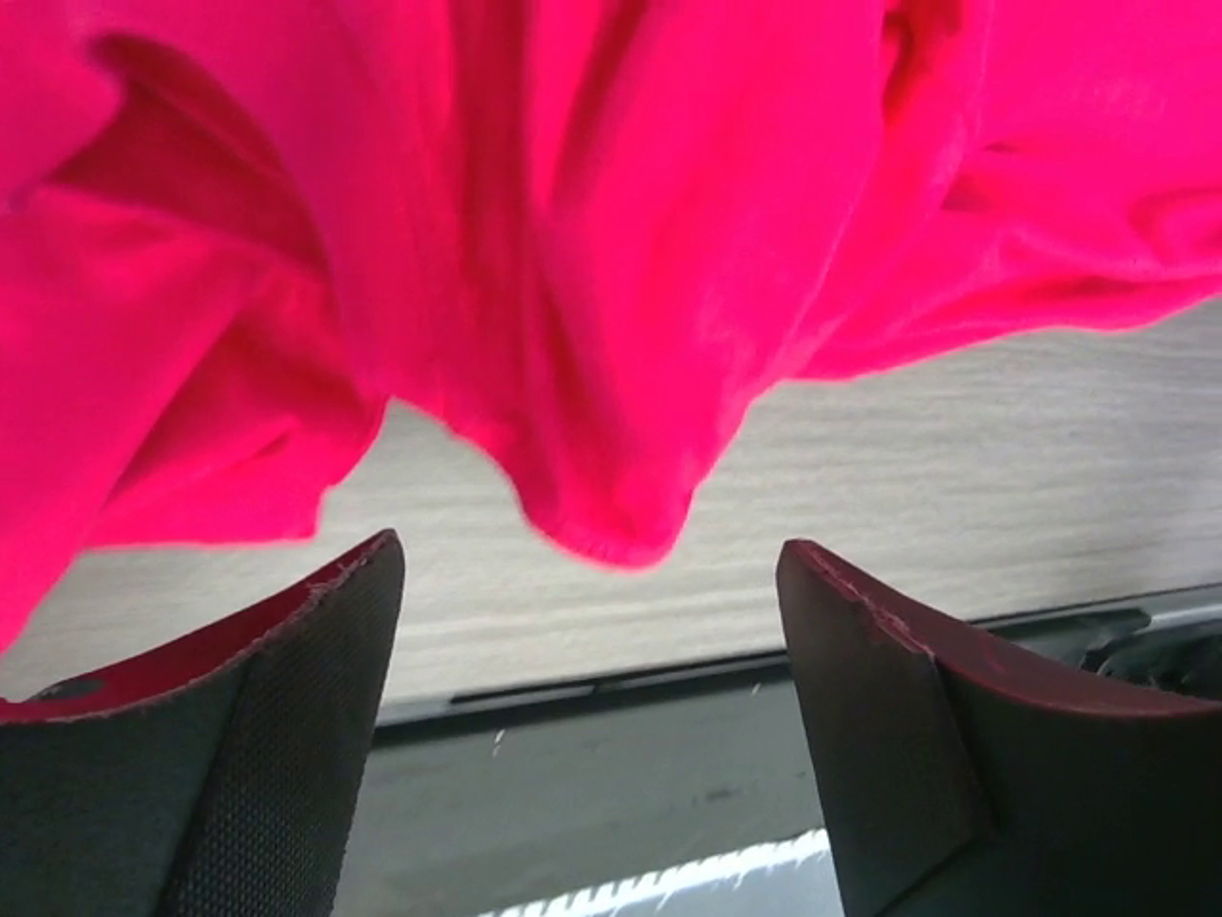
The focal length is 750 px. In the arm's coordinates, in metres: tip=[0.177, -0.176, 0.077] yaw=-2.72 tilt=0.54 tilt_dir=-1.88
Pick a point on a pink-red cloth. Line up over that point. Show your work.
Pink-red cloth: pixel (464, 234)
Where the gripper would land: (554, 494)
Gap right in the image ~ -0.010 m
Gap up in the image ~ 0.053 m
Image right, in the arm's axes = (cos(yaw), sin(yaw)) = (cos(-2.72), sin(-2.72)) = (-0.912, -0.409)
Image up, in the arm's axes = (-sin(yaw), cos(yaw)) = (0.409, -0.912)
Move = gap right * image right + gap up * image up = -0.010 * (-0.912, -0.409) + 0.053 * (0.409, -0.912) = (0.031, -0.044) m
Goal = tip + move = (0.177, -0.176) + (0.031, -0.044) = (0.208, -0.220) m
Length of the move = sqrt(0.031**2 + (-0.044)**2) = 0.054 m
Lined up to begin with (within 0.02 m)? 0.054 >= 0.02, so no
